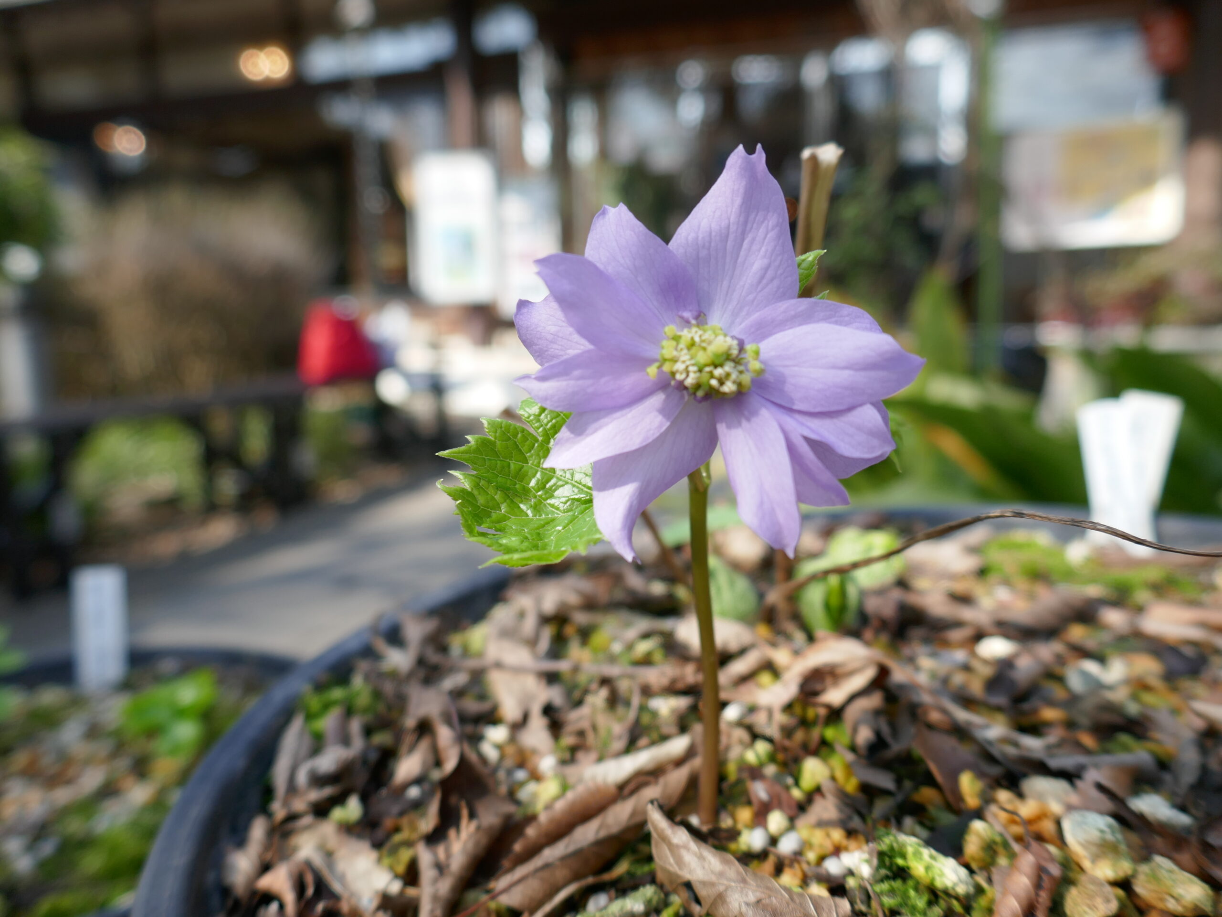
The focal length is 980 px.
Need depth of the green flower stem from the camera.
0.150 meters
Tell me the distance between the small pebble at (1098, 845) and the purple flower at (710, 363).
0.103 meters
Would the purple flower be more than 0.06 meters from the camera in this shot?
yes
